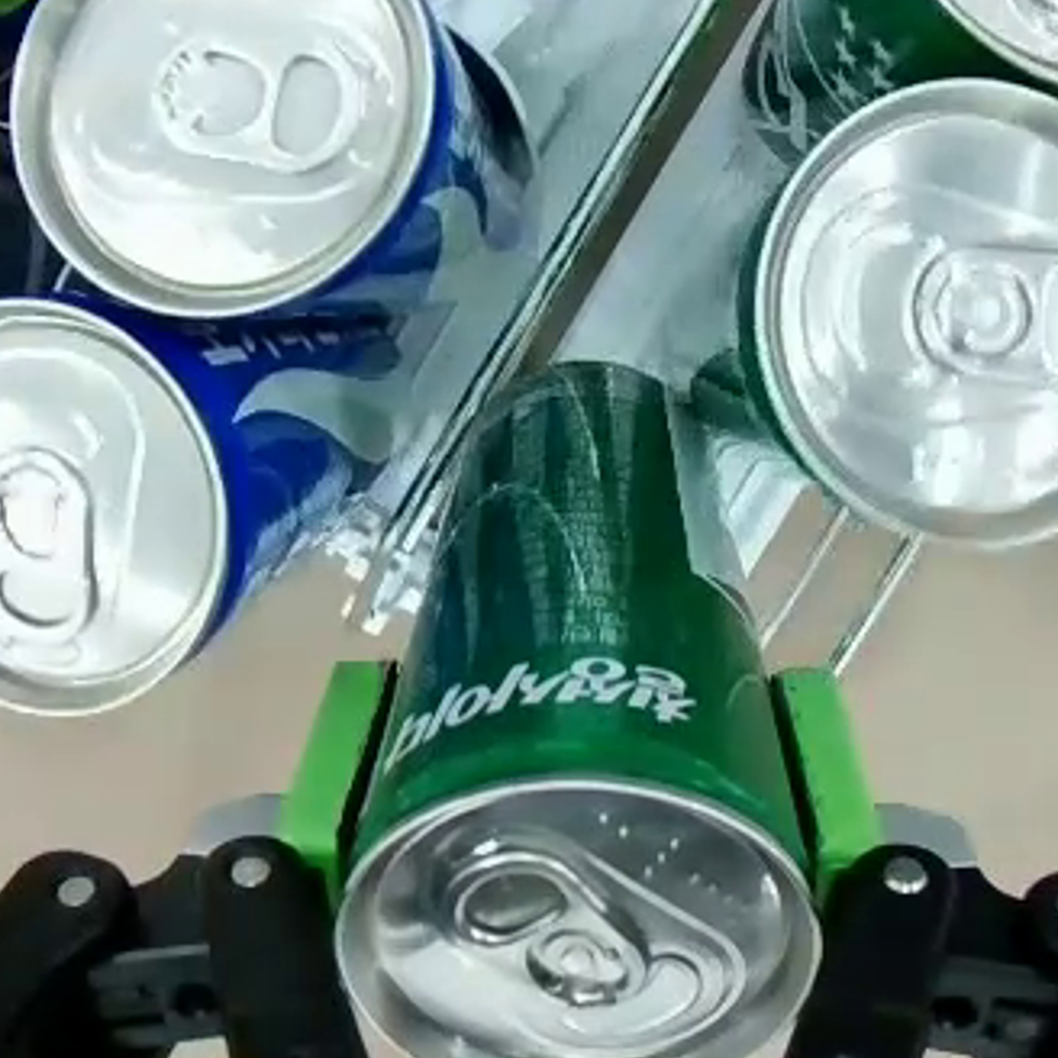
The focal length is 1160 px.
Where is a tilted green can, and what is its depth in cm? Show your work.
Pixel: (556, 572)
Edge pixels: (385, 730), (775, 730)
Apparent size = 775 − 385 = 390 px
Actual size ≈ 4.1 cm
Distance from the camera = focal length × actual size / apparent size = 1160 × 4.1 / 390 = 12.2 cm
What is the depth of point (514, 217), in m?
0.259
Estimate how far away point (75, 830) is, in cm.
28.6
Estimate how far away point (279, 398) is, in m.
0.154
